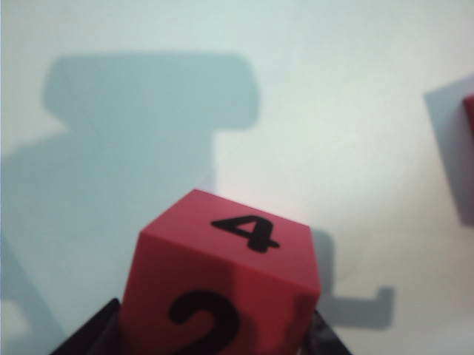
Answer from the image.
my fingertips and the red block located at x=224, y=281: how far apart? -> approx. 1.3 cm
